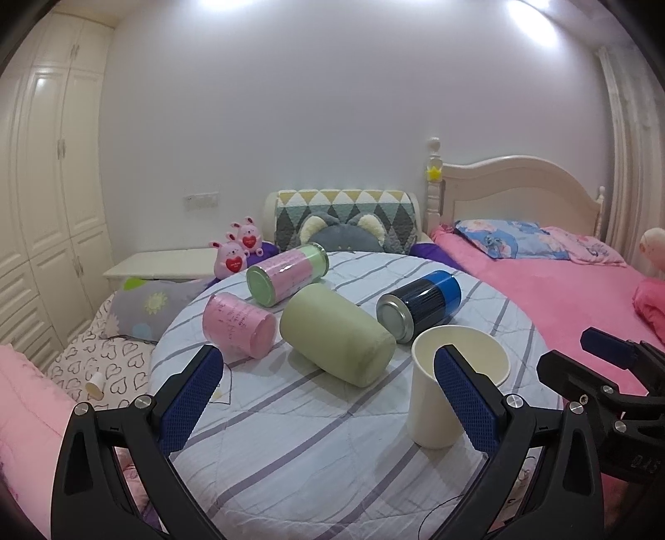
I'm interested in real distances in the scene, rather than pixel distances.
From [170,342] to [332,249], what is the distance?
0.799m

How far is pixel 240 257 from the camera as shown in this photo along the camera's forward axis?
791 mm

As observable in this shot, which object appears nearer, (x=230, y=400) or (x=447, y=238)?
(x=230, y=400)

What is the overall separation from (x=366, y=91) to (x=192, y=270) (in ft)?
4.130

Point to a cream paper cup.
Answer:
(441, 399)

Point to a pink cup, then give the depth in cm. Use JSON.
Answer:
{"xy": [239, 330], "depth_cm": 25.2}

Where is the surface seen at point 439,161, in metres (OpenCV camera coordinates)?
(0.577, -0.569, 1.136)

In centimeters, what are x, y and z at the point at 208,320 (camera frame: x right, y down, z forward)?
(-12.9, 5.2, 25.6)

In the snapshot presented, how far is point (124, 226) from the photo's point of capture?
1399mm

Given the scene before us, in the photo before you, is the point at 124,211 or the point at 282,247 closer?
the point at 282,247

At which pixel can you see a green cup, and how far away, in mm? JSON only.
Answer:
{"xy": [337, 335], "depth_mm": 227}

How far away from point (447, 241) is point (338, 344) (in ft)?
3.682

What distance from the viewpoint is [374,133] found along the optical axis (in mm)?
1150

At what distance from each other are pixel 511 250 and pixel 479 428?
3.943 feet

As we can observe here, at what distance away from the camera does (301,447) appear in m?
0.169

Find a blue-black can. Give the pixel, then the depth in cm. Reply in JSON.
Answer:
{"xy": [420, 305], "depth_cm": 28.1}

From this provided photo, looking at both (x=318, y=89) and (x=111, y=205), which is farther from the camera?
(x=111, y=205)

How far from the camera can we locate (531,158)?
3.495 ft

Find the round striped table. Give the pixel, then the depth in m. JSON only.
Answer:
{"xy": [312, 457], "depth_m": 0.161}

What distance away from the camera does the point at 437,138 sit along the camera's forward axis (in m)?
1.107

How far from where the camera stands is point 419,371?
144mm

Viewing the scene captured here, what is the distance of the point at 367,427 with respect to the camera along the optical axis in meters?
0.188

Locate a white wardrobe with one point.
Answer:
(50, 208)
